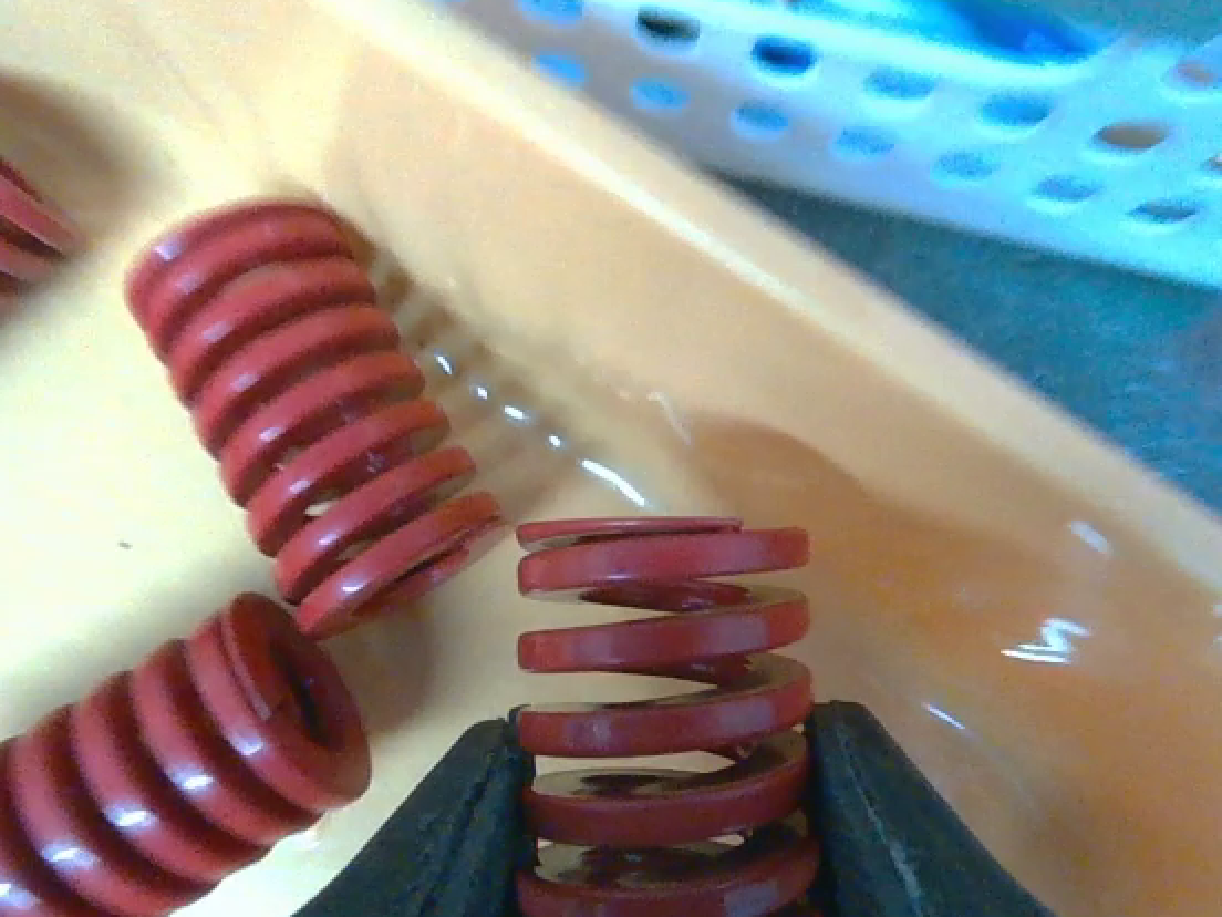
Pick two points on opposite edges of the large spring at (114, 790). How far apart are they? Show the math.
True size ≈ 2.7 cm
Endpoints: (62, 706), (184, 904)
Size in the image = √((184 − 62)² + (904 − 706)²) = 233 px
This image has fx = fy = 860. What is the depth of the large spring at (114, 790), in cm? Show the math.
Distance from the camera = focal length × true size ÷ size in the image = 860 × 2.7 ÷ 233 = 10.0 cm
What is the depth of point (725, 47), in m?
0.10
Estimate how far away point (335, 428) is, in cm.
10.6
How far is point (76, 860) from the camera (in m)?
0.09
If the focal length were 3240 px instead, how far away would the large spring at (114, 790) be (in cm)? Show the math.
Distance from the camera = focal length × true size ÷ size in the image = 3240 × 2.7 ÷ 233 = 37.5 cm
